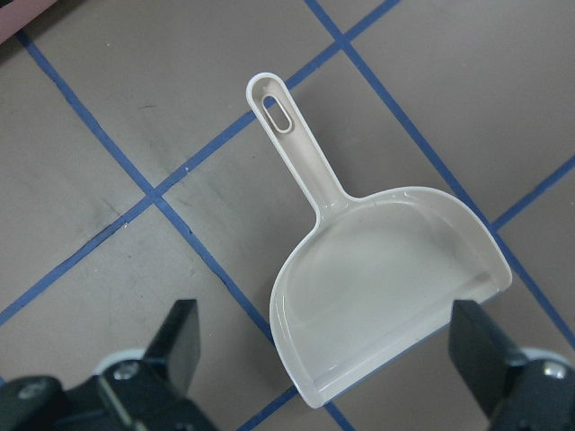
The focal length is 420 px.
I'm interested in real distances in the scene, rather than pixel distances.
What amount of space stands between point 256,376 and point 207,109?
0.885 ft

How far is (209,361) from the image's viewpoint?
1.375 ft

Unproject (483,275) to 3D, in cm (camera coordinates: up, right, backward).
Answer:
(-6.1, 18.7, -41.5)

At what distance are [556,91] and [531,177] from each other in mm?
89

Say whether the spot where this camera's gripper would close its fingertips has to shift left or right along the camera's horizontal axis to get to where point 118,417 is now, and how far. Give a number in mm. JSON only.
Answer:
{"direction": "left", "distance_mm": 47}

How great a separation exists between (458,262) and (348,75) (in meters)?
0.214

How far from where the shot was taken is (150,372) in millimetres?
99

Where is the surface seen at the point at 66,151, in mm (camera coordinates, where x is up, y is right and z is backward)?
(61, -221, -406)

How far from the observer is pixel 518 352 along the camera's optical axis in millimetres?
110

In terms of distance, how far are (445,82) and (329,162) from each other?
0.139 m

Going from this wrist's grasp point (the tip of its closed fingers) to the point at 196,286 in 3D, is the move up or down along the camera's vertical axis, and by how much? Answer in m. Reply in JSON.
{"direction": "down", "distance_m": 0.034}

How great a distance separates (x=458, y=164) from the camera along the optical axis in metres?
0.418

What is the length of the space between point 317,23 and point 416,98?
4.76 inches

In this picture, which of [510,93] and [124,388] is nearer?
[124,388]

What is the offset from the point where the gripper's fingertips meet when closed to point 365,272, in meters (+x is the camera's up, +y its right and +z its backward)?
(-0.020, 0.059, -0.260)

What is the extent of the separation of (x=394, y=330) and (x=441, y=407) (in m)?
0.094

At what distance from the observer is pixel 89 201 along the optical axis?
40.9 cm

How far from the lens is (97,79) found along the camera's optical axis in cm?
40.4

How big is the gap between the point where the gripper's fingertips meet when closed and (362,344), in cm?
28.4

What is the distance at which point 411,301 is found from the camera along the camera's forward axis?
42.1cm

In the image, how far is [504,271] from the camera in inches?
15.92

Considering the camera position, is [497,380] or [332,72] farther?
[332,72]

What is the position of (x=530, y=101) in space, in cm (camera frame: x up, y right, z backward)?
(11.1, 23.4, -41.6)

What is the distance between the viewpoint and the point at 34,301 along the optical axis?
411 mm

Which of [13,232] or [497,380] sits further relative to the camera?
[13,232]
